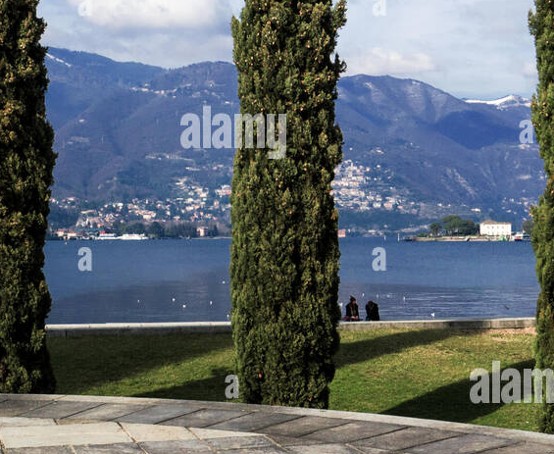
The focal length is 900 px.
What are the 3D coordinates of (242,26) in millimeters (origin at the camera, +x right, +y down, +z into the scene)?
(-525, -3036, 13479)

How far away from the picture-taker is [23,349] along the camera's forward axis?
1388 centimetres

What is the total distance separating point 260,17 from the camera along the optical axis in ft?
43.7

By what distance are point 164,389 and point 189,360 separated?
2.88m

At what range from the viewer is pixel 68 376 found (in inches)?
758

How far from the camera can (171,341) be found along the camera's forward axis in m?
23.6

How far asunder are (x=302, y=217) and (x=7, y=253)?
4585 millimetres

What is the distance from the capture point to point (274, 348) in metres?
13.3

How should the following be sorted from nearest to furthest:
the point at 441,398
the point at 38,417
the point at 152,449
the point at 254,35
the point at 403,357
the point at 152,449, the point at 38,417, the point at 254,35, the point at 441,398, the point at 403,357

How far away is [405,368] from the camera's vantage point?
20552mm

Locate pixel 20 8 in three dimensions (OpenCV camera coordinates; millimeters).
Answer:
(-4101, -3487, 13992)

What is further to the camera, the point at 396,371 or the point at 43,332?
the point at 396,371

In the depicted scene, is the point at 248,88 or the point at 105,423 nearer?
the point at 105,423

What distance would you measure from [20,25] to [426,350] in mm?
13231

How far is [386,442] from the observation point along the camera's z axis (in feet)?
27.4

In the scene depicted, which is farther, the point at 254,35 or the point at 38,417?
the point at 254,35

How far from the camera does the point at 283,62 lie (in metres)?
13.2

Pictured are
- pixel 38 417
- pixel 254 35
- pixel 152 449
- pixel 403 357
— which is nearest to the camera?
pixel 152 449

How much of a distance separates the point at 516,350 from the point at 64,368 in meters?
10.8

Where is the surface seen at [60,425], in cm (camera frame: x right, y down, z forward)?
(-220, 201, 914)

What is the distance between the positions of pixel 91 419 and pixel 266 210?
4.84 m

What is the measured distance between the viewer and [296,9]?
43.6 feet

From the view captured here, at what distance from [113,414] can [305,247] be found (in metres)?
4.63
